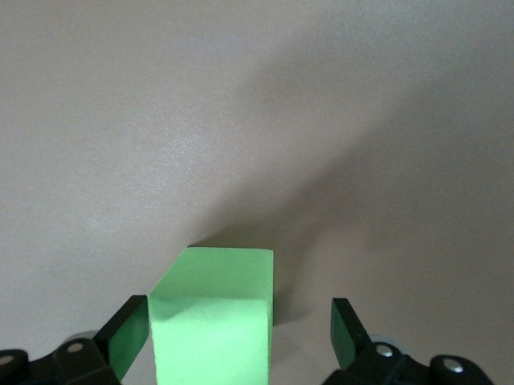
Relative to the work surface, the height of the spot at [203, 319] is 6.1cm.
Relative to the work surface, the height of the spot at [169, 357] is 6.0cm.
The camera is 19.4cm above the work surface.
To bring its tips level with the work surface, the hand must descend 4.9cm.
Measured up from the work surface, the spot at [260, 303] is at 6.1cm.
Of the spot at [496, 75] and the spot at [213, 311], the spot at [213, 311] is higher.
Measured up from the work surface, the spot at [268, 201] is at 0.0cm.
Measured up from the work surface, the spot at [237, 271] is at 3.4cm.
